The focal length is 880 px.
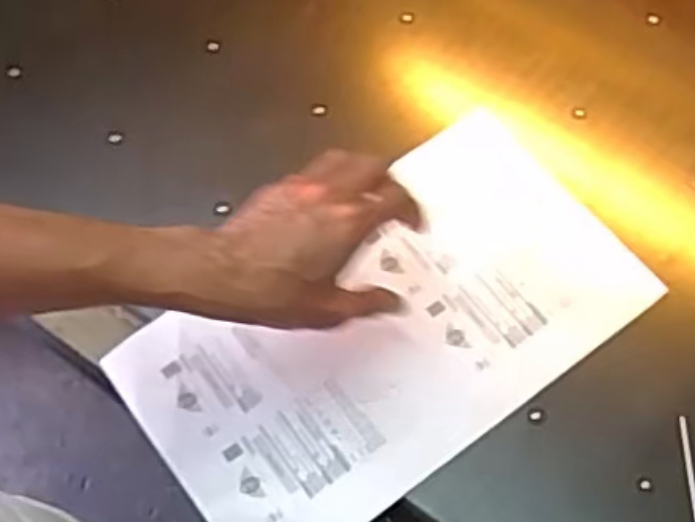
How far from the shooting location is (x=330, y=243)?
0.519m

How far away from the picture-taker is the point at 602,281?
0.630 meters

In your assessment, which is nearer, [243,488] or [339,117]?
[243,488]

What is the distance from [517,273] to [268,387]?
0.652 ft

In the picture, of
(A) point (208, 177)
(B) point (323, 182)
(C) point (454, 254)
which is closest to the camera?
(B) point (323, 182)

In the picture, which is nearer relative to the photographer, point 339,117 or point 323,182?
point 323,182

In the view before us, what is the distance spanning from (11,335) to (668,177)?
123.4 centimetres

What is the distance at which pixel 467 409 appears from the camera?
593 mm

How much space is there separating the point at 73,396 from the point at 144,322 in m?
0.989

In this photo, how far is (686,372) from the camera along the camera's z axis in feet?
1.938

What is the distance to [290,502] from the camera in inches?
22.87

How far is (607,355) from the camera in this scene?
59.9 cm

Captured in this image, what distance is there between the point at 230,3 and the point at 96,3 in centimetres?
12.1

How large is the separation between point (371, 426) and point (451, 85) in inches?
12.47

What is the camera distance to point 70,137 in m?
0.764

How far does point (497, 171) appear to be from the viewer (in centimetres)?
68.3

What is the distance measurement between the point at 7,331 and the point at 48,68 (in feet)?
2.895

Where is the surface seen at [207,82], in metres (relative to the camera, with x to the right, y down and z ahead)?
(-0.115, -0.147, 0.785)

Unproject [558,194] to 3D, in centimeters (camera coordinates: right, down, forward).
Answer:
(16.3, -4.9, 66.6)

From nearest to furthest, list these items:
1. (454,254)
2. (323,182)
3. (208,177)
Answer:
(323,182) → (454,254) → (208,177)

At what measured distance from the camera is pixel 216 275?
19.91 inches

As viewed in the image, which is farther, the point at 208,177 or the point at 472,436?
the point at 208,177

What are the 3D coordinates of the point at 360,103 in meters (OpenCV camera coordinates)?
(0.014, -0.128, 0.750)
